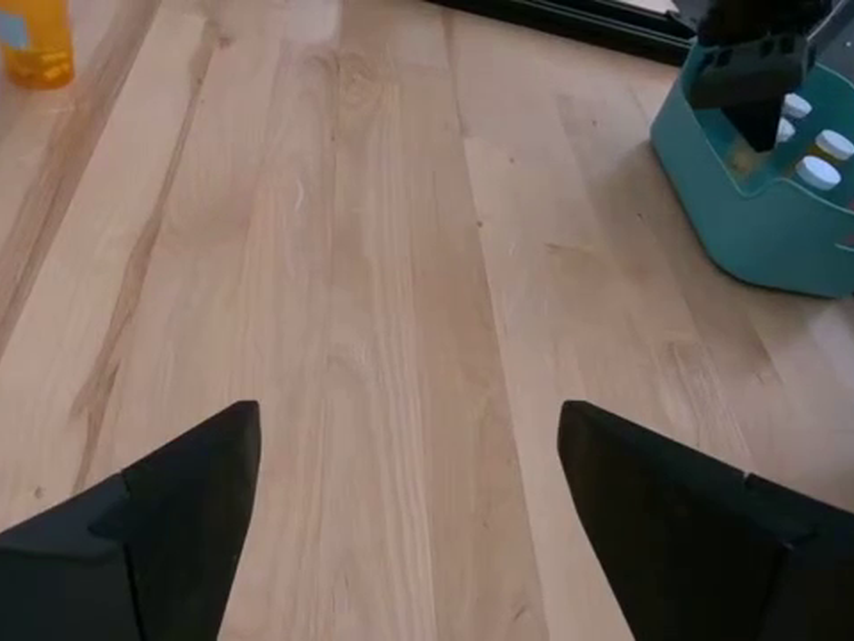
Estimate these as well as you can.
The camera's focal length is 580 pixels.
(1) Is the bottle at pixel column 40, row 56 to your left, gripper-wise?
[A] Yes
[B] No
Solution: A
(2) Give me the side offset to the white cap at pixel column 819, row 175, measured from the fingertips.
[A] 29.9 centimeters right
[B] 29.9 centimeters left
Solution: A
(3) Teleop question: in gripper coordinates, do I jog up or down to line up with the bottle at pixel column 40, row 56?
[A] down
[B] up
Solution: B
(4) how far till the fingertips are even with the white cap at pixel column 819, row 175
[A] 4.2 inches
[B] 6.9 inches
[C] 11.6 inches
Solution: C
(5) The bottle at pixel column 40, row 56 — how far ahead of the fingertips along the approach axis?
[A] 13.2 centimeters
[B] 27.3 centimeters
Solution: B
